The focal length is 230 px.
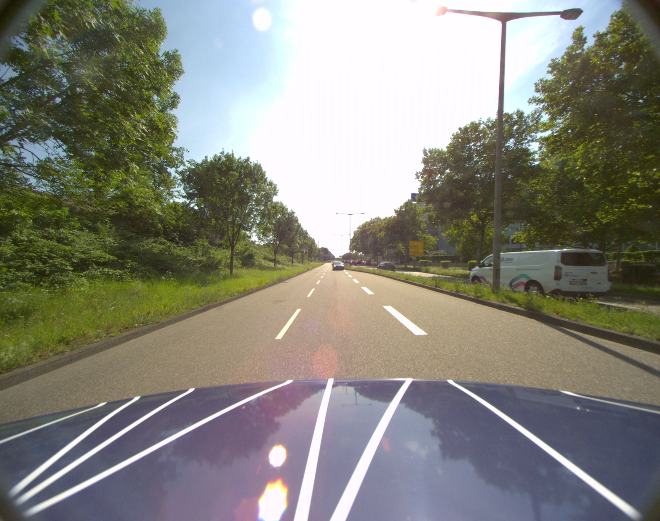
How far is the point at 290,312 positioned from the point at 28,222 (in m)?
11.3

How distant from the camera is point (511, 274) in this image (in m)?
9.91

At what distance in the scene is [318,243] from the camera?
77952 millimetres

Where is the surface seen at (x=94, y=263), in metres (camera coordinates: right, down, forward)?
(-10.16, 0.01, 9.96)

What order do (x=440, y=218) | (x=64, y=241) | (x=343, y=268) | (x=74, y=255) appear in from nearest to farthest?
(x=74, y=255) → (x=64, y=241) → (x=440, y=218) → (x=343, y=268)

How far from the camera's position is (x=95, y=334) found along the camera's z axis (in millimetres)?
4934

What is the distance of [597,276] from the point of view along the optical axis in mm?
6971

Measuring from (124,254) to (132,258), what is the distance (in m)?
1.73

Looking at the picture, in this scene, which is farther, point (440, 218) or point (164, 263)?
point (440, 218)

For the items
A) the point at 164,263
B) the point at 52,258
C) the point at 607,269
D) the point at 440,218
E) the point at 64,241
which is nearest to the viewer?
the point at 607,269

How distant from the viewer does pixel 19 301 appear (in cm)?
680

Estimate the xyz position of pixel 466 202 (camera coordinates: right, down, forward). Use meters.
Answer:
(12.06, -5.41, 20.68)

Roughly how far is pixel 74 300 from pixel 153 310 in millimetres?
2904

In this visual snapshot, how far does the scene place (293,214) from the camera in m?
33.9

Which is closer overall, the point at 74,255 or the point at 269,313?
the point at 269,313

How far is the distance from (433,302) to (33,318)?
11753 millimetres

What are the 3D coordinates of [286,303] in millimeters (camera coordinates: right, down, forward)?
(-1898, 1685, 9762)

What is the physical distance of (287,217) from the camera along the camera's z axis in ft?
116

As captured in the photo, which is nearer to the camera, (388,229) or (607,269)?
(607,269)

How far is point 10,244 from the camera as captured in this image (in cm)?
910

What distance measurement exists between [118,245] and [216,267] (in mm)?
7678

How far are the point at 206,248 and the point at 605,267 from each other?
82.5 feet

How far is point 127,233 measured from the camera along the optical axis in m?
17.5
